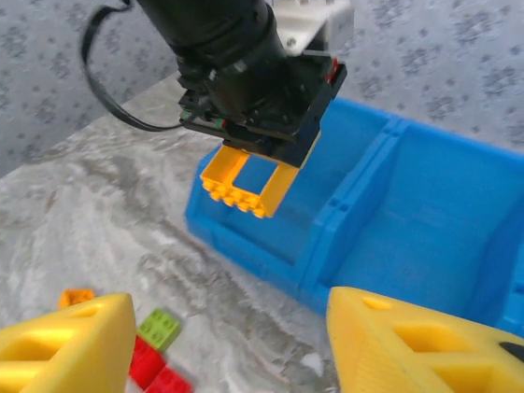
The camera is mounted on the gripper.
Suppose a half-photo thumbnail must include the part of the blue bin at (x=404, y=210). Which half, left or right, should it show? Right.
Is the right half of the image free of the part of the blue bin at (x=404, y=210)? No.
